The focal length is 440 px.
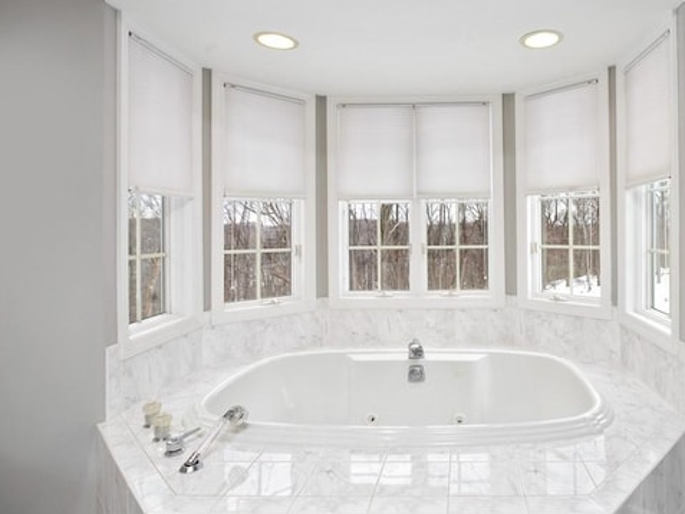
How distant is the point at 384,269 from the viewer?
2997 mm

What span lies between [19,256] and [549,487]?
76.7 inches

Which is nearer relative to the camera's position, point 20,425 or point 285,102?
point 20,425

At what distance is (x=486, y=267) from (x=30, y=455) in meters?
2.47

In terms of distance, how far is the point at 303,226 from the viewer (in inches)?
115

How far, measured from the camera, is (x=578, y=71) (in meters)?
2.36

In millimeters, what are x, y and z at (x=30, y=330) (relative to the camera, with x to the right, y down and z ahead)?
(-1125, 268, 1731)

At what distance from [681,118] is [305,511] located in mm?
1999

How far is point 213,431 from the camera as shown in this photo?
157 cm

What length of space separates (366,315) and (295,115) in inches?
54.5

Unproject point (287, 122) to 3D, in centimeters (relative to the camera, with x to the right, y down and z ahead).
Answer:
(-34, -86, 283)

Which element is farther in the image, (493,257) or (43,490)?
(493,257)

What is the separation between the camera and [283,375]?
8.35ft

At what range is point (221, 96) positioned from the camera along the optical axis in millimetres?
2569

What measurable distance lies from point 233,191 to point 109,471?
4.96ft

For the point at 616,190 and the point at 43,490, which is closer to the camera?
the point at 43,490

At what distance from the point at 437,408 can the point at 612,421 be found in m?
1.05

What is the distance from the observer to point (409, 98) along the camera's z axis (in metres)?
2.85

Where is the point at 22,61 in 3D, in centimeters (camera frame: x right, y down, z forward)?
(-114, -71, 169)

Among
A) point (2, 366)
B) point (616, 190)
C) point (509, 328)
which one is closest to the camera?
point (2, 366)

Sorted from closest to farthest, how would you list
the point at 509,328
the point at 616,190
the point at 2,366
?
the point at 2,366
the point at 616,190
the point at 509,328

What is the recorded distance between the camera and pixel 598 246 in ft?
7.99

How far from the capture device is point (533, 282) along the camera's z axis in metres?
2.75
